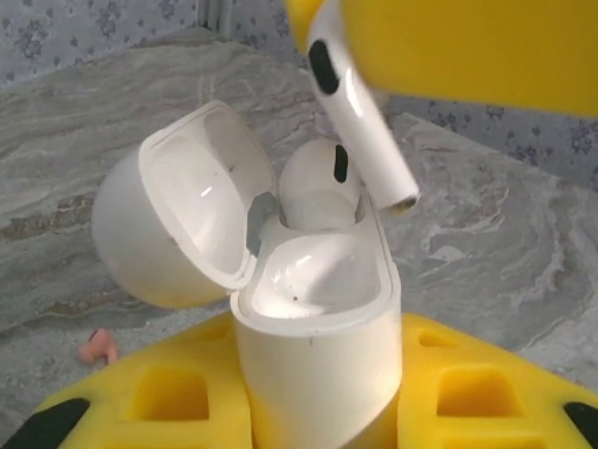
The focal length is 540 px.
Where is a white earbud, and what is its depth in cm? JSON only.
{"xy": [362, 119], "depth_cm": 6.9}
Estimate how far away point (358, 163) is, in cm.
7.1
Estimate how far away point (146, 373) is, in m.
0.068
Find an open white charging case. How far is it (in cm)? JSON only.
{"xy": [317, 338], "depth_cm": 5.8}
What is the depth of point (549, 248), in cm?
52.1
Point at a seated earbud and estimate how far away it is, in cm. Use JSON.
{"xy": [313, 184], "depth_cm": 9.0}
